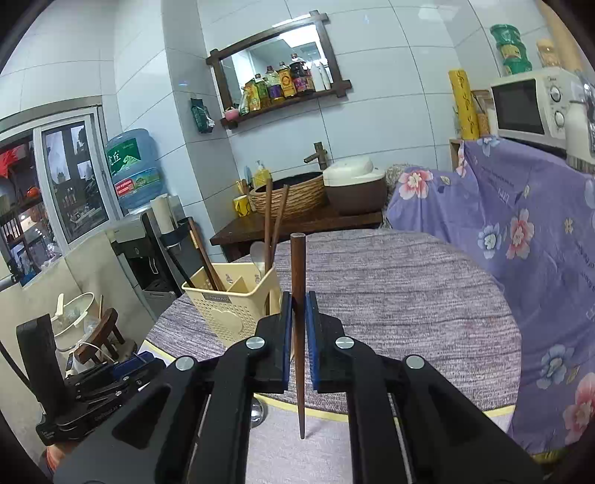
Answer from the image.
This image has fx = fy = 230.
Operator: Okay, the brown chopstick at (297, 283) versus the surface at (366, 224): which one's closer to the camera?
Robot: The brown chopstick at (297, 283)
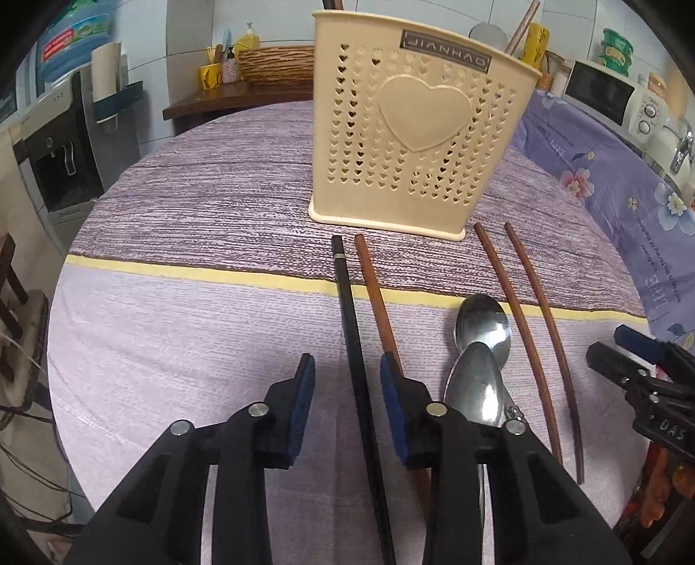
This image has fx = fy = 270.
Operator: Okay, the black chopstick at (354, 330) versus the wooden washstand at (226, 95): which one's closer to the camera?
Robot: The black chopstick
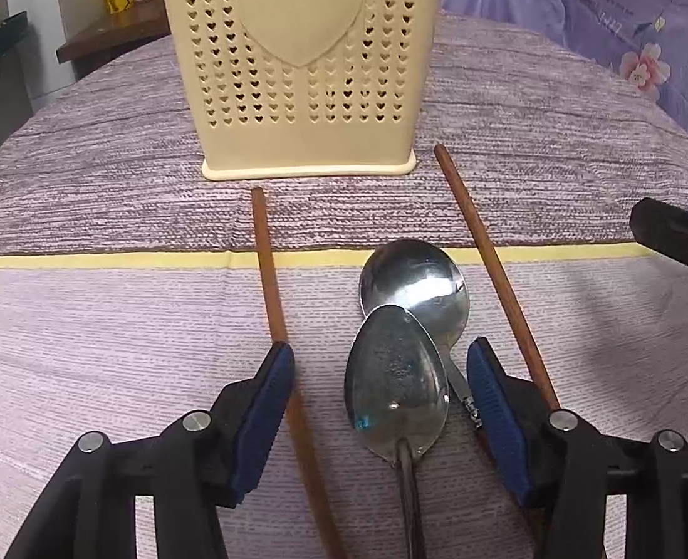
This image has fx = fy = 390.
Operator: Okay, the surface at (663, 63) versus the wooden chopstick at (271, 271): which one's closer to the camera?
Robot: The wooden chopstick at (271, 271)
